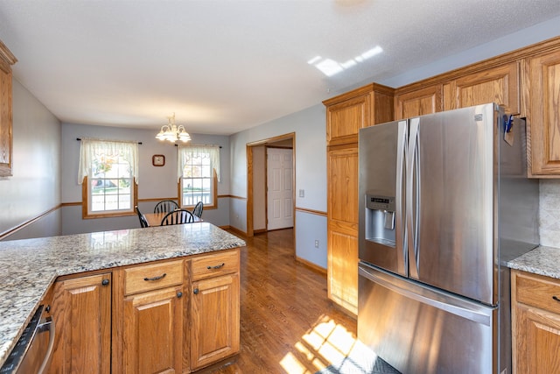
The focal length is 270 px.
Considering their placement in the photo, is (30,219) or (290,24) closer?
(290,24)

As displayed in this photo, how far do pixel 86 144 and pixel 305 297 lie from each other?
16.6ft

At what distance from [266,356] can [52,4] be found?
9.02ft

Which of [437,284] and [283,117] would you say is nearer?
[437,284]

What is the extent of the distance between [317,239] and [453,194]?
2497mm

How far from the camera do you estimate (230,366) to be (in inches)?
76.4

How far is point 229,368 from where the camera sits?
192 centimetres

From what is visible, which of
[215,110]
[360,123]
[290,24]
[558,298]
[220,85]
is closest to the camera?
[558,298]

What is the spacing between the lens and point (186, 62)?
2.45m

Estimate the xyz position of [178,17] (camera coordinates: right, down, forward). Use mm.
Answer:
(-672, -1113, 1775)

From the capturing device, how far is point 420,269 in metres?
1.75

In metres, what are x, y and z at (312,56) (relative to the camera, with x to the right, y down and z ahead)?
(0.28, -1.13, 2.34)

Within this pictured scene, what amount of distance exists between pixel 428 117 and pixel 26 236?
4101 mm

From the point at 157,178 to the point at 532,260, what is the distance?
6.13m

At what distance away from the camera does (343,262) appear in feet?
8.80

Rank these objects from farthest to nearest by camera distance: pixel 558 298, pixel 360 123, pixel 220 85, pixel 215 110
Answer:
pixel 215 110 > pixel 220 85 > pixel 360 123 > pixel 558 298

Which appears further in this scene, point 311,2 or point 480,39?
point 480,39

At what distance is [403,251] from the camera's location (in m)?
1.84

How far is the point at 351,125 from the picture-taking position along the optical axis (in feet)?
8.48

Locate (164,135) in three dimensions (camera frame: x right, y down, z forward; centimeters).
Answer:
(-155, -69, 359)

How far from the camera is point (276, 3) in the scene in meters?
1.63

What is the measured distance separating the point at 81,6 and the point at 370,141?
83.6 inches

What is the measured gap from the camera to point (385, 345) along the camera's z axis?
198 centimetres
